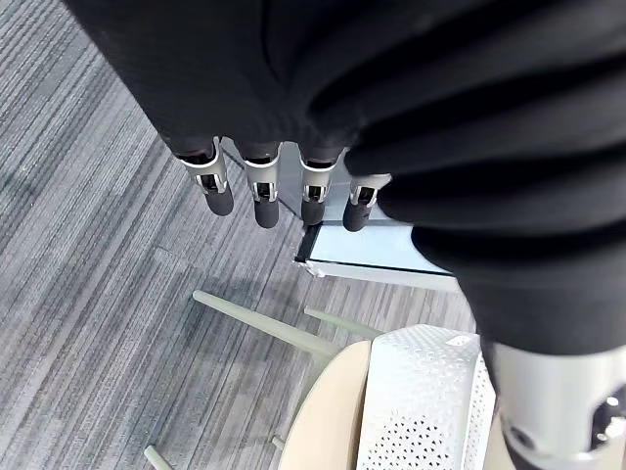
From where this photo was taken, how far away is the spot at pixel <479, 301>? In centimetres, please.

5.9 centimetres

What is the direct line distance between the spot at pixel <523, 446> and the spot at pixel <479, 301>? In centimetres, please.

5.2 centimetres

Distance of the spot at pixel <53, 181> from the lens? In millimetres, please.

484 millimetres

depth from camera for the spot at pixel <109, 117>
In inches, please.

20.9 inches

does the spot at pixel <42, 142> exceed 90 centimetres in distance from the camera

no

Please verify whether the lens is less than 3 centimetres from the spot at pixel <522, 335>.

no

